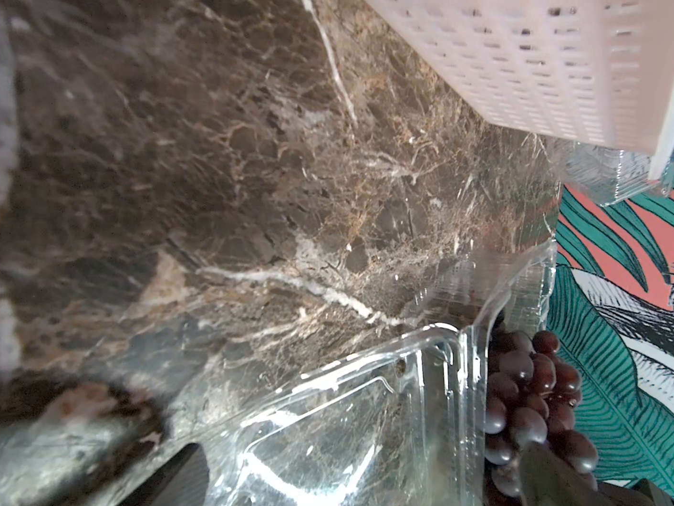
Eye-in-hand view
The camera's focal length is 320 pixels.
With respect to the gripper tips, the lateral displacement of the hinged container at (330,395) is 0.014 meters to the left.
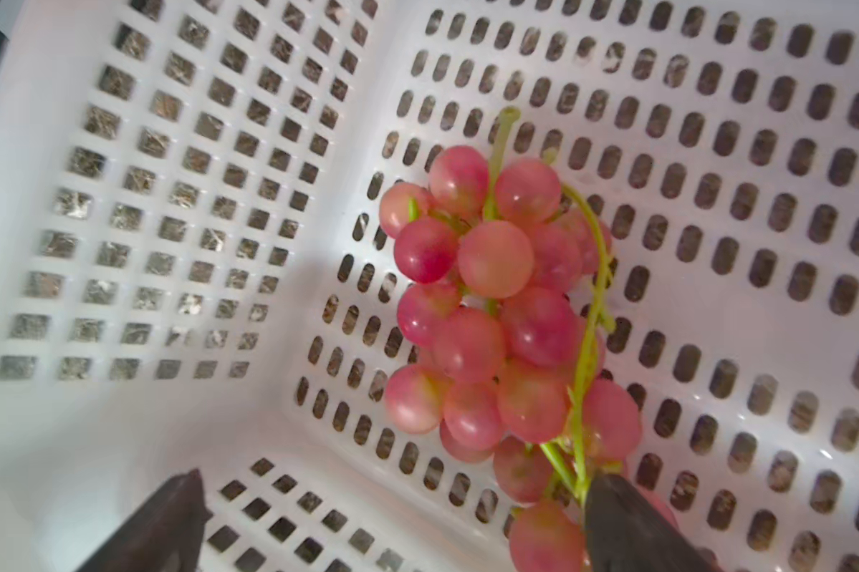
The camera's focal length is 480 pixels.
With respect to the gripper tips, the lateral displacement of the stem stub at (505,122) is 0.038 meters to the right.
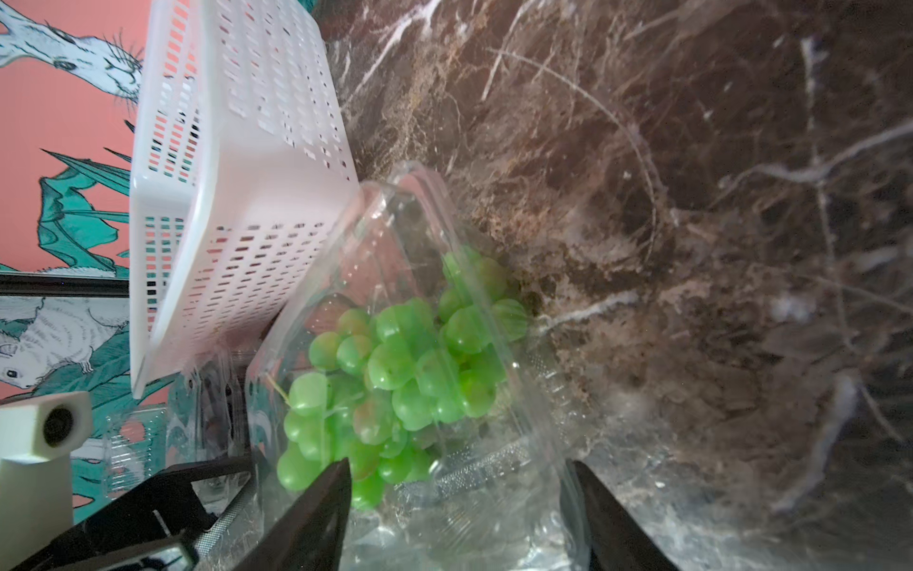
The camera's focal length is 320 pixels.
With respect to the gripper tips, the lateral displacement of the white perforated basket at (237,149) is 0.098 meters to the left.
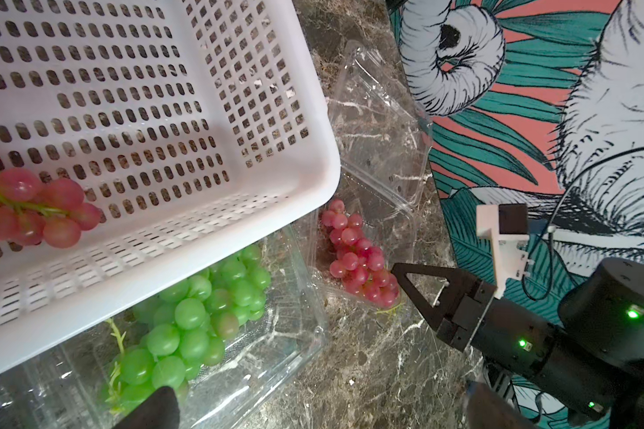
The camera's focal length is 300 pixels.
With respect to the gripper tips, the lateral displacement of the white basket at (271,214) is 0.032 meters to the left.
